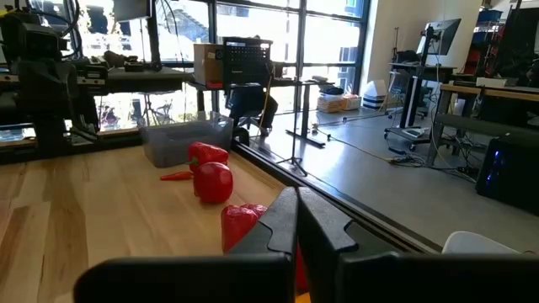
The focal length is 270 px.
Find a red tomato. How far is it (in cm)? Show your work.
Pixel: (214, 181)
Edge pixels: (213, 162), (213, 202)
Size in the image = 202 - 162 = 40 px
True size ~ 6.4 cm
Distance from the camera = focal length * true size / size in the image = 270 * 6.4 / 40 = 43.2 cm
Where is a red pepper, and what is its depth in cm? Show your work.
Pixel: (205, 152)
Edge pixels: (188, 158), (224, 150)
Size in the image = sqrt((224 - 188)**2 + (158 - 150)**2) = 37 px
True size ~ 7.1 cm
Distance from the camera = focal length * true size / size in the image = 270 * 7.1 / 37 = 51.8 cm
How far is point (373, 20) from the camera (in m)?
4.648
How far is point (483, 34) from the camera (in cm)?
354.7
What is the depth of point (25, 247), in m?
0.335
